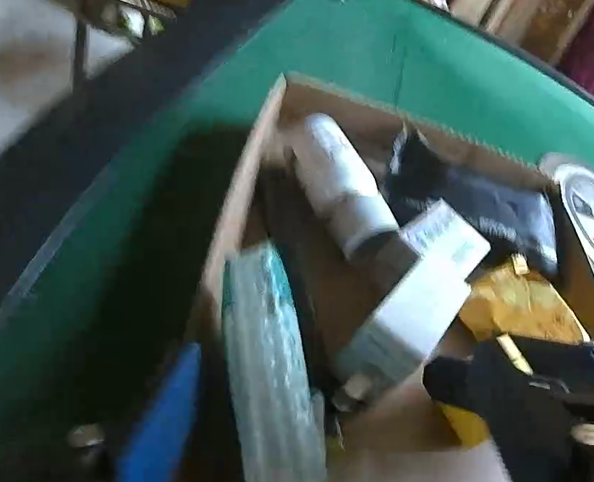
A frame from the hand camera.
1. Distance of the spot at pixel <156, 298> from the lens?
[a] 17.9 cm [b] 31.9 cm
a
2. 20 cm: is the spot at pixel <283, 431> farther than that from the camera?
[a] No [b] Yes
a
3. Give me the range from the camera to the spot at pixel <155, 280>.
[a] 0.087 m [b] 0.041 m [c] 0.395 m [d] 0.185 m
d
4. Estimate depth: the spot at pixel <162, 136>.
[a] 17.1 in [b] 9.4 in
b
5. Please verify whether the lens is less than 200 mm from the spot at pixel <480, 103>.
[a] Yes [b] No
b
